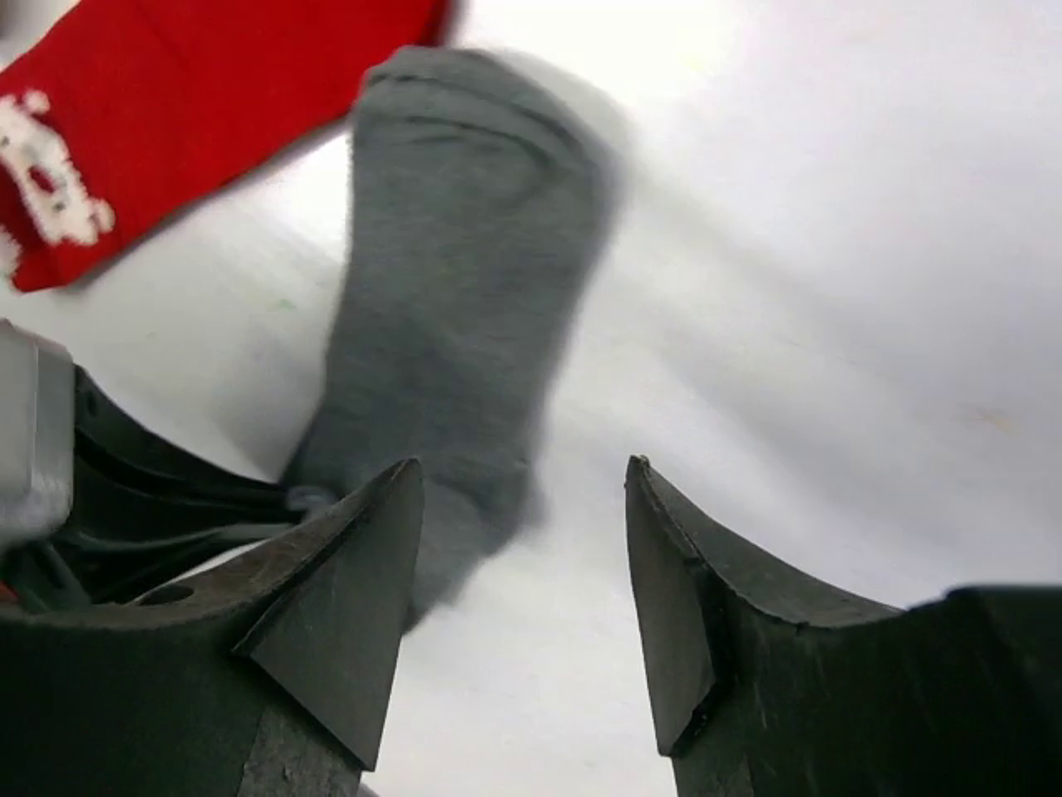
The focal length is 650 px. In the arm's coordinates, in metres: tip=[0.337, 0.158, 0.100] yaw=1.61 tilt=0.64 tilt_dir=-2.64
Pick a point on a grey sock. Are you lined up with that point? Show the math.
Grey sock: pixel (465, 249)
Where the gripper would land if lowered straight down: (613, 373)
Offset right in the image ~ -0.052 m
Offset up in the image ~ 0.042 m
Image right, in the arm's axes = (cos(yaw), sin(yaw)) = (cos(1.61), sin(1.61)) = (-0.039, 0.999)
Image up, in the arm's axes = (-sin(yaw), cos(yaw)) = (-0.999, -0.039)
Move = offset right * image right + offset up * image up = -0.052 * (-0.039, 0.999) + 0.042 * (-0.999, -0.039) = (-0.040, -0.054) m
Target = tip + move = (0.337, 0.158) + (-0.040, -0.054) = (0.297, 0.104) m
Distance to move = sqrt((-0.040)**2 + (-0.054)**2) = 0.067 m
Lined up (within 0.02 m)? 0.067 >= 0.02, so no
